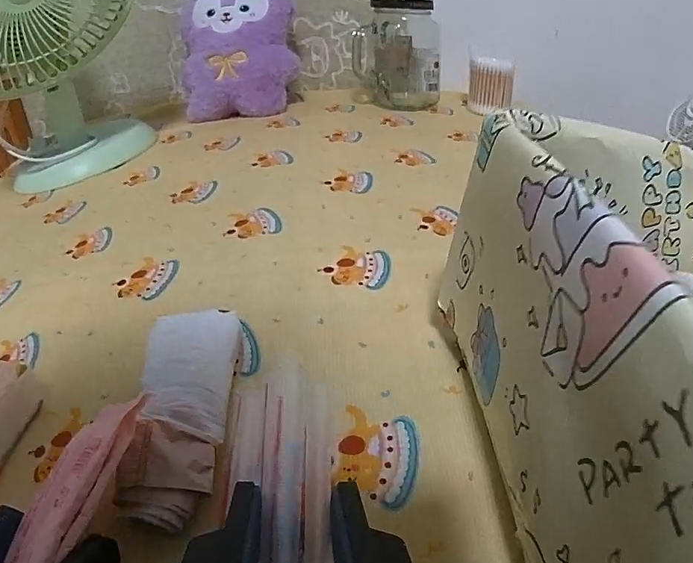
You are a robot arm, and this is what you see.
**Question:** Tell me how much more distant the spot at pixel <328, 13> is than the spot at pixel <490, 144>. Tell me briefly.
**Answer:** Around 16.1 inches, I think.

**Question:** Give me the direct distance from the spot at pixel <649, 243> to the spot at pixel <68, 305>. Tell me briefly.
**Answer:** About 11.5 inches, straight-line.

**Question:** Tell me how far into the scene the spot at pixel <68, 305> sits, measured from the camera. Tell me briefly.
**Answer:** Looks like 8.9 inches.

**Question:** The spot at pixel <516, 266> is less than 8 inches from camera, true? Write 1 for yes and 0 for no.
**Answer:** 1

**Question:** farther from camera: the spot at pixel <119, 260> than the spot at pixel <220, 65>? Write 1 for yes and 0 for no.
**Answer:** 0

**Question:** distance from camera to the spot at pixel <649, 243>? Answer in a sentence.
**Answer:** It's roughly 6.6 inches from the lens.

